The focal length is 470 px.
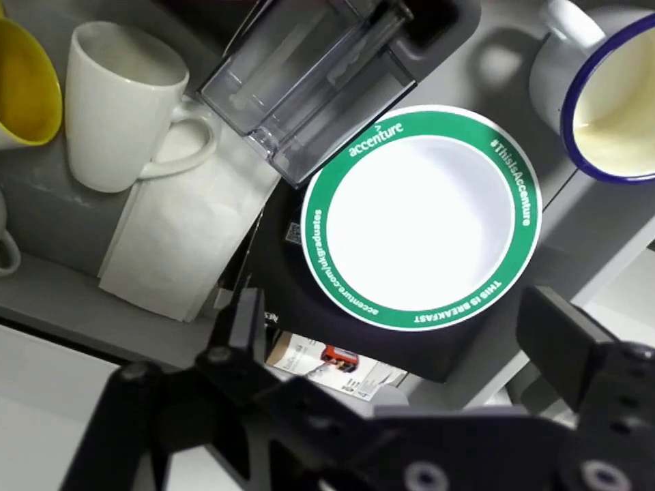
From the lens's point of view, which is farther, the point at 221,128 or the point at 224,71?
the point at 221,128

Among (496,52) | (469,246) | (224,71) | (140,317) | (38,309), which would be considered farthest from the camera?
(140,317)

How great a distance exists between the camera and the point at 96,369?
0.26 m

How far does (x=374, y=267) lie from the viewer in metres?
0.35

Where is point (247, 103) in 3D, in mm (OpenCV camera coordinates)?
(-49, -87, 283)

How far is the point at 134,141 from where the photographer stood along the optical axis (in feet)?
0.99

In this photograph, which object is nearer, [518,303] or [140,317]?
[518,303]

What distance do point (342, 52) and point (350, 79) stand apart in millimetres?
15

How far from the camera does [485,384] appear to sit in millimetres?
398

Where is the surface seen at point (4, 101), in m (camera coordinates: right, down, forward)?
(-0.241, -0.108, 0.332)

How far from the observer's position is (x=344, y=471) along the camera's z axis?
0.07m

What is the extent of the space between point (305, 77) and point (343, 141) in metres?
0.04

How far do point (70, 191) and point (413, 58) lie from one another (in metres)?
0.30

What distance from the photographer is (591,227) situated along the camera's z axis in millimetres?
349

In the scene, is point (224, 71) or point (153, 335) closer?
point (224, 71)

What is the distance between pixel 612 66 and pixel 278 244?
263mm

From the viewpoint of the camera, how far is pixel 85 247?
1.357 feet

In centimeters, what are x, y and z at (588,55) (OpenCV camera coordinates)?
(13.7, -10.1, 25.7)

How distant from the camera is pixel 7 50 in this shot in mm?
312

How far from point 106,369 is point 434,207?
24.3 cm

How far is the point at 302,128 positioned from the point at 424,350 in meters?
0.23

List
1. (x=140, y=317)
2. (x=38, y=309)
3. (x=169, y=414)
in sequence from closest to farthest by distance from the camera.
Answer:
(x=169, y=414), (x=38, y=309), (x=140, y=317)

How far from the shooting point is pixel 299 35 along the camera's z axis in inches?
10.85
